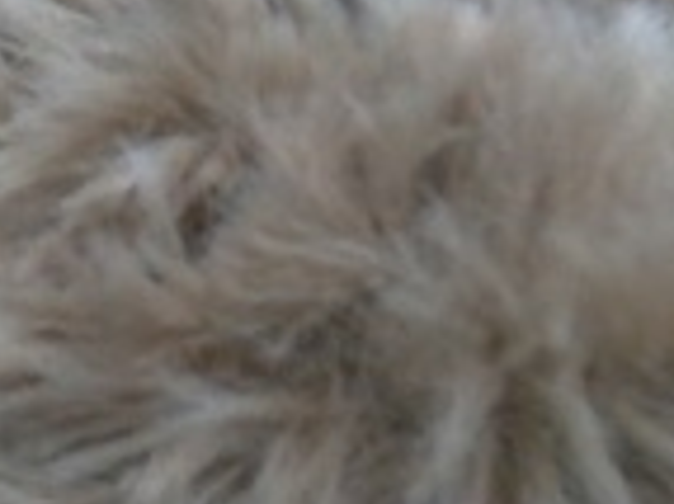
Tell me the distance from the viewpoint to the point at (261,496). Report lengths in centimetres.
The point at (261,496) sits about 6.3 centimetres away.
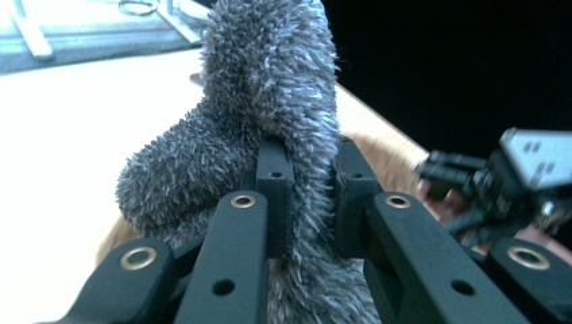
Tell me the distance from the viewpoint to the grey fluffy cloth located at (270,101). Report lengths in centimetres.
The grey fluffy cloth located at (270,101) sits about 9.9 centimetres away.
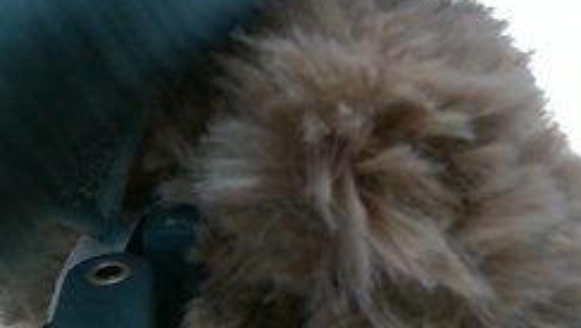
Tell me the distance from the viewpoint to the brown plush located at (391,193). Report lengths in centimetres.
The brown plush located at (391,193) sits about 6.6 centimetres away.
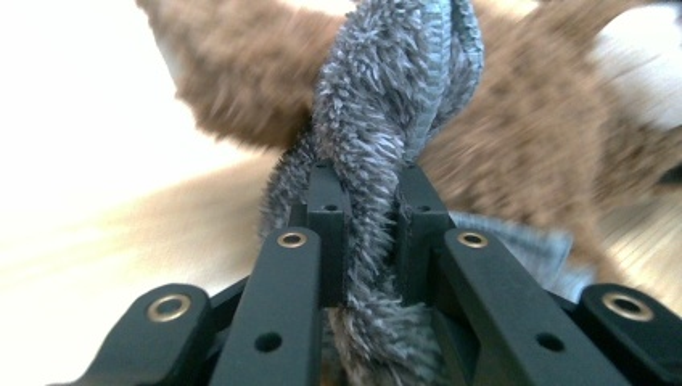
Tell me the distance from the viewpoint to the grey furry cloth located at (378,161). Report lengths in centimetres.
The grey furry cloth located at (378,161) sits about 9.5 centimetres away.
